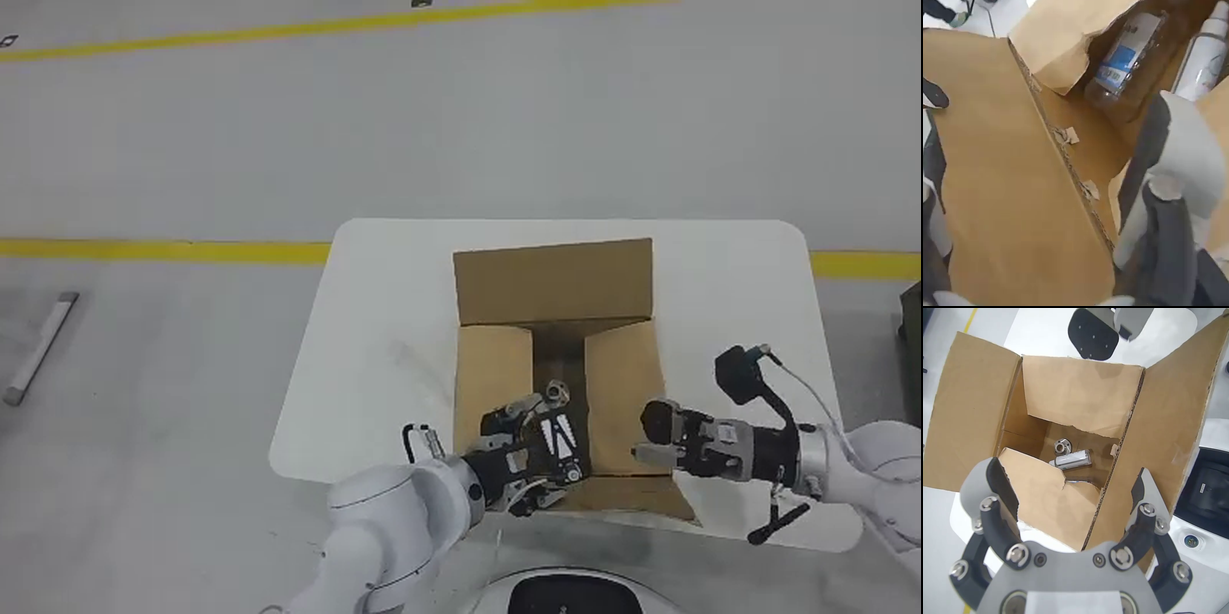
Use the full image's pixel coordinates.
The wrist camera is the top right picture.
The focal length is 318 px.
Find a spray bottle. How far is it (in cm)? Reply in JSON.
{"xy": [1202, 48], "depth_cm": 32.0}
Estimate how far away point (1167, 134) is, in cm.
9.1
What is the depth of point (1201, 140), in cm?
9.0
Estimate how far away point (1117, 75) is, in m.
0.356
